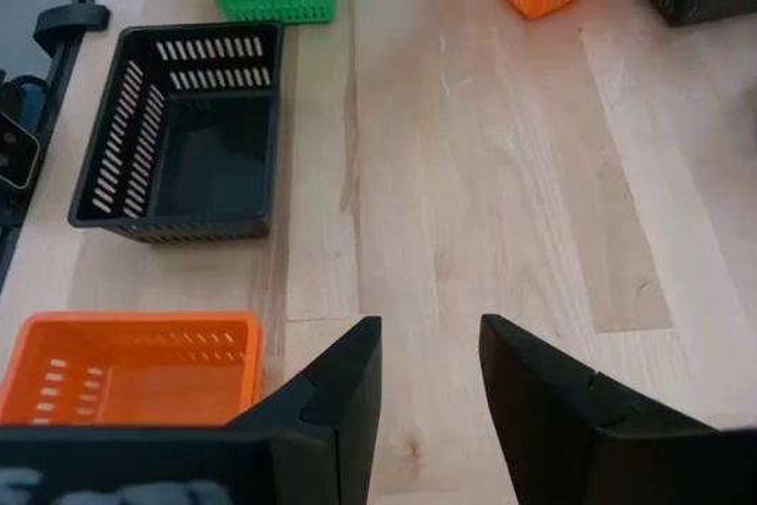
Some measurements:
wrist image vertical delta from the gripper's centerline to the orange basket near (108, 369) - down by 9.4 cm
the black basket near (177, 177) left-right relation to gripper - left
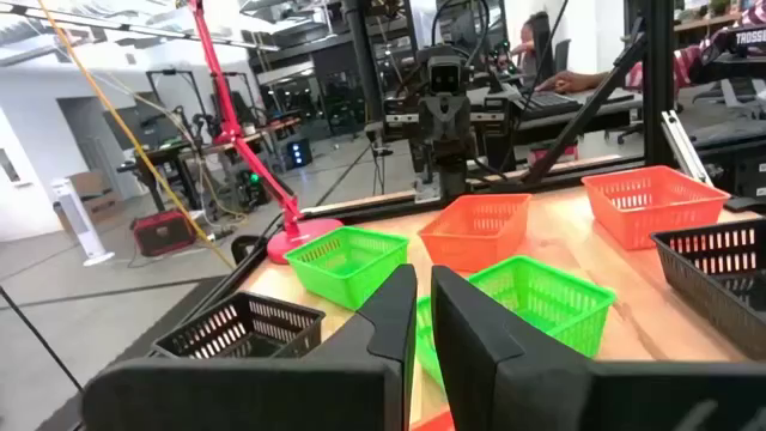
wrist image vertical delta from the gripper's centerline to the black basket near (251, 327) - down by 22.5 cm
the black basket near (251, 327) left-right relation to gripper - left
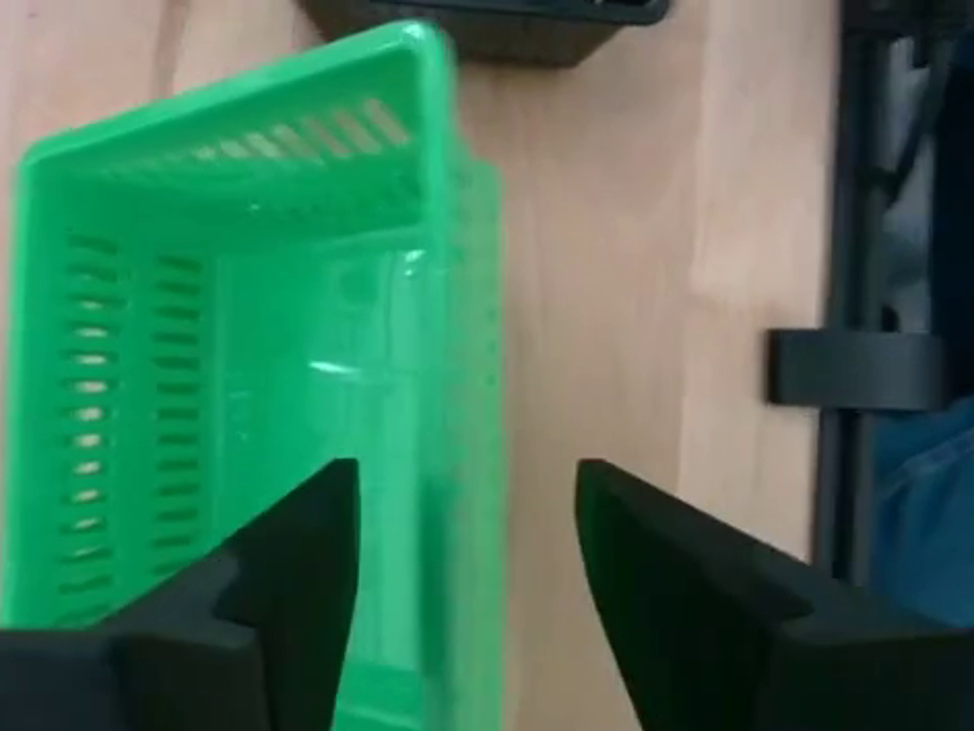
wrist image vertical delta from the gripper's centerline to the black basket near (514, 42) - up by 8.2 cm
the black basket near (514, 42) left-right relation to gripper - right
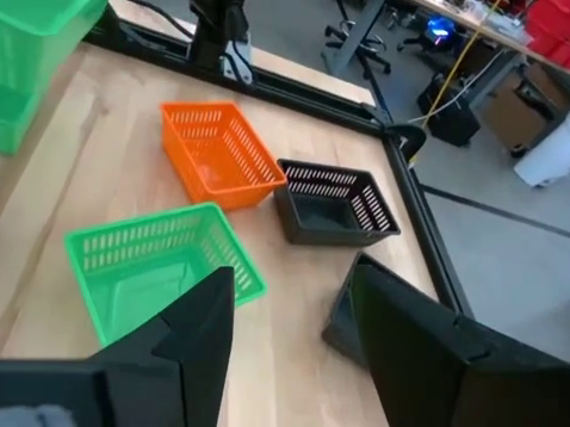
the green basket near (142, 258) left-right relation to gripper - left
